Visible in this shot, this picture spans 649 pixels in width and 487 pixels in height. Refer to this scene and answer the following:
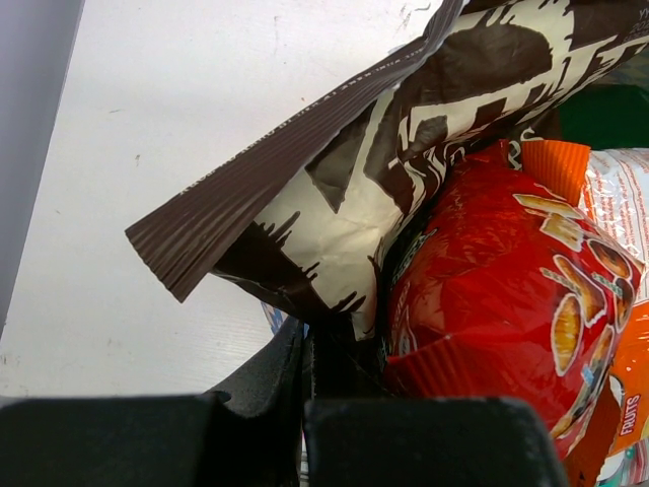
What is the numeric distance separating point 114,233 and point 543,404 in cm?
36.9

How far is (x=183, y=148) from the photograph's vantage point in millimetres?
364

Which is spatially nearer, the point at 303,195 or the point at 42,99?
the point at 303,195

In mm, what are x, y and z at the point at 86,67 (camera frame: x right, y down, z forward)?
(-228, -168, 365)

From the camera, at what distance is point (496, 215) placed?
0.334 feet

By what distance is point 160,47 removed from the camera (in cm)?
36.9

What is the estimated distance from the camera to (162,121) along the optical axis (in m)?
0.365

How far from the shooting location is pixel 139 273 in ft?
1.167

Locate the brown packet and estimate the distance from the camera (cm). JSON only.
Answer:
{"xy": [384, 152], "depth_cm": 9.4}

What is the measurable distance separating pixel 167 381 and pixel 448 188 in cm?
32.6

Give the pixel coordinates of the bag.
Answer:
[272, 317]

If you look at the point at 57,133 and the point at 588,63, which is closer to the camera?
the point at 588,63

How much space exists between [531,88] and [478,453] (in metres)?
0.111

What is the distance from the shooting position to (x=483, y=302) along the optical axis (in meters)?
0.086

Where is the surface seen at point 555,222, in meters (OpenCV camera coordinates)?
(0.057, -0.006, 0.100)

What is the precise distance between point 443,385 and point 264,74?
1.169ft

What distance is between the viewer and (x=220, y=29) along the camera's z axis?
1.220 ft

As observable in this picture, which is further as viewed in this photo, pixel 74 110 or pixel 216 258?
pixel 74 110

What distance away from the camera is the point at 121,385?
349 millimetres
